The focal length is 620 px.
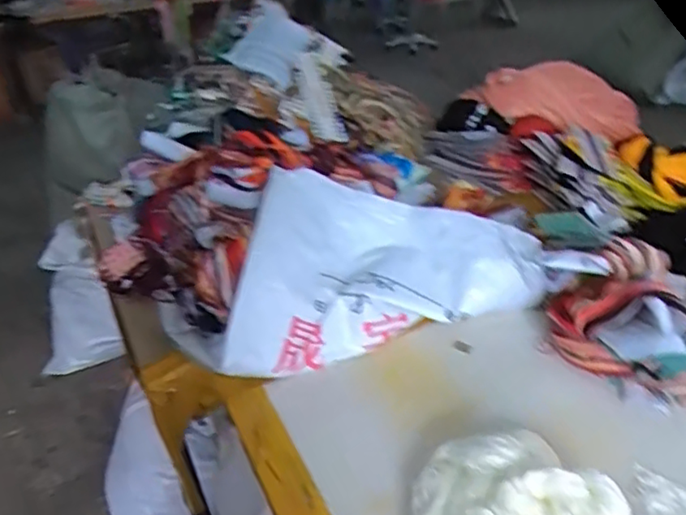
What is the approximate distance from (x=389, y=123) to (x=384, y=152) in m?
0.085

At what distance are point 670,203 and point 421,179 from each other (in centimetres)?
51.2

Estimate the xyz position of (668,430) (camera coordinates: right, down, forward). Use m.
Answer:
(0.439, 0.234, 0.833)

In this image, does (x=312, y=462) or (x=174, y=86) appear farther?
(x=174, y=86)

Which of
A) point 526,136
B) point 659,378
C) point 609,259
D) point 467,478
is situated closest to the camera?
point 467,478

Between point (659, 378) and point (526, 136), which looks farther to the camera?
point (526, 136)

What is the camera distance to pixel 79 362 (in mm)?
1905

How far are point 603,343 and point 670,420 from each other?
13.1cm

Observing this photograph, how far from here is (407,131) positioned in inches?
57.52

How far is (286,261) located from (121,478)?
0.776 metres

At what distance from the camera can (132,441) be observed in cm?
137.8

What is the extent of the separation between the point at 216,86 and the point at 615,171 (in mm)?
1185

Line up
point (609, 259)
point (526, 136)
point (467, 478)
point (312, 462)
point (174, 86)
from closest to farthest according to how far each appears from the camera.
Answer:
point (467, 478) → point (609, 259) → point (312, 462) → point (526, 136) → point (174, 86)

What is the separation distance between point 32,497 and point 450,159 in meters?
1.399

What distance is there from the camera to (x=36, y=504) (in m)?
1.588

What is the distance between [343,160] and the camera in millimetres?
1305

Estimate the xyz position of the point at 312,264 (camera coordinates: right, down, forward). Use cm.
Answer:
(-4.9, 1.1, 97.9)

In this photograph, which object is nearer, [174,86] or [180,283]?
[180,283]

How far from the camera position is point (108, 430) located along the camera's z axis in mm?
1720

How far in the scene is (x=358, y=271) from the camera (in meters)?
1.004

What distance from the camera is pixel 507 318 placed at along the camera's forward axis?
981mm

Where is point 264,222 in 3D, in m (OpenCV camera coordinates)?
(-0.124, -0.056, 0.972)

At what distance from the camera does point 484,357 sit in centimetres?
96.8
